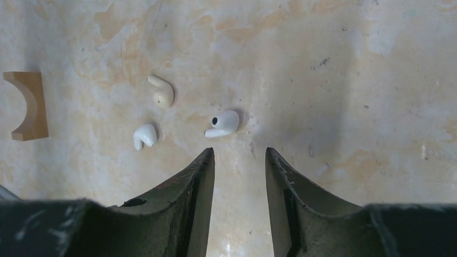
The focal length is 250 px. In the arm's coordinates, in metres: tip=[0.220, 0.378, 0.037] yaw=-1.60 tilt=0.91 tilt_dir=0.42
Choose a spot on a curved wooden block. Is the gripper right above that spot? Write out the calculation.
Curved wooden block: pixel (28, 105)
Spot straight below the gripper: (256, 147)
Offset right in the picture ≈ -0.290 m
Offset up in the picture ≈ 0.023 m
Picture right, in the arm's axes = (cos(yaw), sin(yaw)) = (cos(-1.60), sin(-1.60)) = (-0.029, -1.000)
Picture up, in the arm's axes = (-sin(yaw), cos(yaw)) = (1.000, -0.029)
Move = offset right × picture right + offset up × picture up = -0.290 × (-0.029, -1.000) + 0.023 × (1.000, -0.029) = (0.031, 0.289) m
New position = tip + move = (0.220, 0.378) + (0.031, 0.289) = (0.251, 0.667) m
Length of the move = √(0.031² + 0.289²) = 0.291 m
Lined up (within 0.02 m)? 0.291 ≥ 0.02, so no
